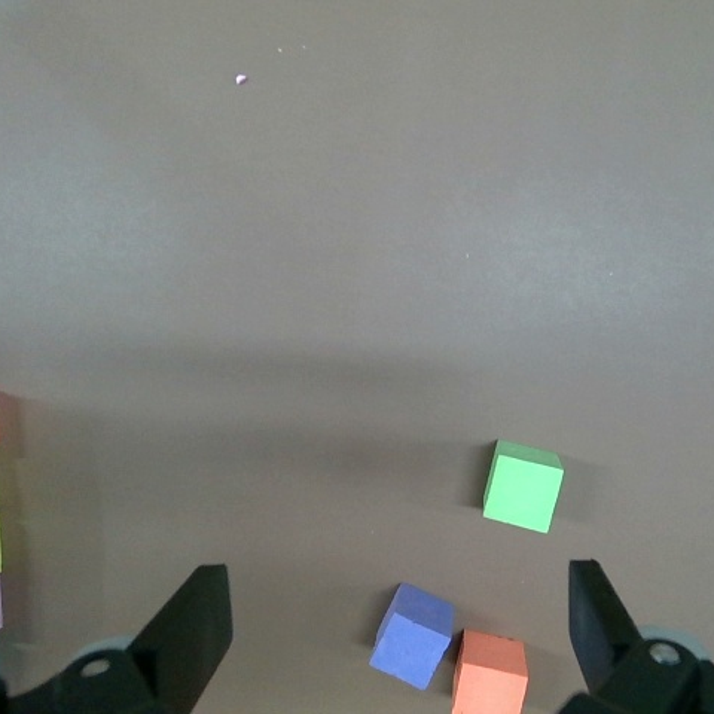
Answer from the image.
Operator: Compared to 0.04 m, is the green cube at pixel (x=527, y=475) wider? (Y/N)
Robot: Y
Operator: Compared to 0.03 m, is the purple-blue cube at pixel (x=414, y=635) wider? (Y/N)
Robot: Y
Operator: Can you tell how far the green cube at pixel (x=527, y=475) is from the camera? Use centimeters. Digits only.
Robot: 51.0
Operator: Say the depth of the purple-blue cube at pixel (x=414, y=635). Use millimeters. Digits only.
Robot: 527
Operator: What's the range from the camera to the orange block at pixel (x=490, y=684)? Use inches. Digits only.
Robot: 20.9
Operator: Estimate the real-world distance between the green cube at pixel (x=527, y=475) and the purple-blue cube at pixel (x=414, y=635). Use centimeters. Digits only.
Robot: 18.3
